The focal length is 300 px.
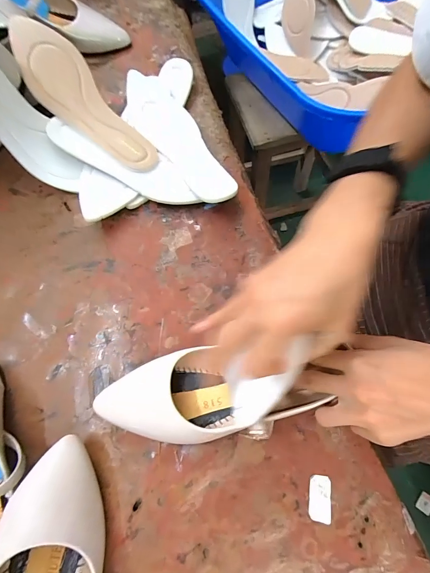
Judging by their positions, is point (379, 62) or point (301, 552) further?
point (379, 62)

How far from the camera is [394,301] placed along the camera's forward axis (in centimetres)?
35.7

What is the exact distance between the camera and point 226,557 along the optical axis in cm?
26.9

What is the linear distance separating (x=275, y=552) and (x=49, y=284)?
1.272 feet

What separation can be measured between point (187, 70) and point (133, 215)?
0.260 metres

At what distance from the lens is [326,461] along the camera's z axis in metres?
0.293

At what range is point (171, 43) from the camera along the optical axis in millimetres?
552

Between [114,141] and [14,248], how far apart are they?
198 mm

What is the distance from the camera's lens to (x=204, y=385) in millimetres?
326

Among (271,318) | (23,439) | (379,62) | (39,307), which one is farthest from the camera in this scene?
(379,62)

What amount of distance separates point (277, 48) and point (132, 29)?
16.69 inches

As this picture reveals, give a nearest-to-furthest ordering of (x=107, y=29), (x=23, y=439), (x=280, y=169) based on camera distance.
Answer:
(x=23, y=439) → (x=107, y=29) → (x=280, y=169)

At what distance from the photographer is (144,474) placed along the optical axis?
301 mm

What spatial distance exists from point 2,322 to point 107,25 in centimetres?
52.9

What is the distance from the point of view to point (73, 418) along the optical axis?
1.079 feet

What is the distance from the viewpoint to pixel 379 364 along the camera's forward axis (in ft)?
0.748

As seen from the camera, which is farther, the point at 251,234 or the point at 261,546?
the point at 251,234

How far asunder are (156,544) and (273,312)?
0.851ft

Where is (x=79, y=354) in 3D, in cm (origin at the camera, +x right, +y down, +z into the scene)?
(-15.8, 8.2, 35.8)

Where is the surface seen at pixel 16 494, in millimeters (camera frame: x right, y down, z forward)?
(-175, 185, 265)

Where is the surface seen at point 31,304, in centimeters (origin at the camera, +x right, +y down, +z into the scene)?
(-22.6, 2.5, 38.5)

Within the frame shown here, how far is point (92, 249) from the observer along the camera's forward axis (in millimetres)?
409

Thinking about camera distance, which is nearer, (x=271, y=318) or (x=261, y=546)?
(x=271, y=318)
